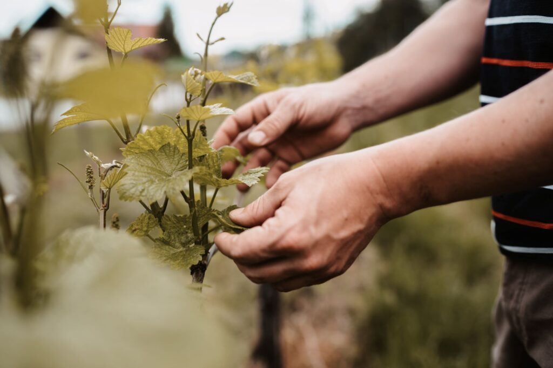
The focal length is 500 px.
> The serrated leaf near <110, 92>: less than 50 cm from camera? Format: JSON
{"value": true}
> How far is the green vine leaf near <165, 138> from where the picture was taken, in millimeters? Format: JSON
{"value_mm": 441}
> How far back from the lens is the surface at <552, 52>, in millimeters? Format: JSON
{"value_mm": 557}
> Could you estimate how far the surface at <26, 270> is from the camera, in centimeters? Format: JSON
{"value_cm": 28.1}
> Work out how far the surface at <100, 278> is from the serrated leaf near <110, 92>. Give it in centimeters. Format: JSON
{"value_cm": 9.8}
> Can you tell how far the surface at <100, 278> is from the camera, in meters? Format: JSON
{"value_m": 0.262}
